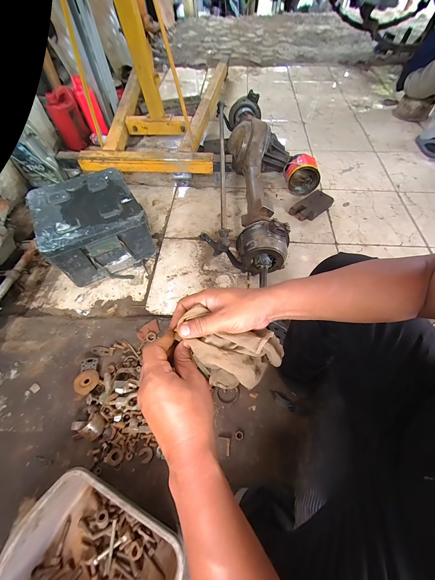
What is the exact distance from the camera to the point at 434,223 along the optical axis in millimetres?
925

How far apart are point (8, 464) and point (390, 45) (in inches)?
92.22

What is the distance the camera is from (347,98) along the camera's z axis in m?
1.419

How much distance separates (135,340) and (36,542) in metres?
0.482

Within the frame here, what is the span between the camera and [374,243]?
3.017ft

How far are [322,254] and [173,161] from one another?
0.807m

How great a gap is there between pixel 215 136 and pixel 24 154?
0.975 m

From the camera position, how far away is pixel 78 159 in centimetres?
104.1

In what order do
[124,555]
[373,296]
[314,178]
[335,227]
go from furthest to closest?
[314,178]
[335,227]
[124,555]
[373,296]

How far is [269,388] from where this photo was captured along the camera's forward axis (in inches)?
27.07

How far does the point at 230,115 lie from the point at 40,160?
3.330 ft

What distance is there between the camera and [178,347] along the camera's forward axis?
26.7 centimetres

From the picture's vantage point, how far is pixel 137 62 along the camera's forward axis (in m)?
0.935

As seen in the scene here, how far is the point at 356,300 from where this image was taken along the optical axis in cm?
27.5

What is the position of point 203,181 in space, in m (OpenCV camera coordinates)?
(-0.077, -0.596, 1.197)

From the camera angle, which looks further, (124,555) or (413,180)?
(413,180)

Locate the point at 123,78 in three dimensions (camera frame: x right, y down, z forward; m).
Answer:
(-0.705, -1.577, 1.630)

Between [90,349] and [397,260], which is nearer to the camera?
[397,260]

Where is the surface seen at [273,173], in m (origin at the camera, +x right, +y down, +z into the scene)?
(0.304, -0.636, 1.186)

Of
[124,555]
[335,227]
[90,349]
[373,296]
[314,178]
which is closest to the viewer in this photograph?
[373,296]

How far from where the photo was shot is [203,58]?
1.997 metres

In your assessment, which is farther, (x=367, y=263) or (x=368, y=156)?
(x=368, y=156)

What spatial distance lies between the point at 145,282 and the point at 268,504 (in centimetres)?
76.4
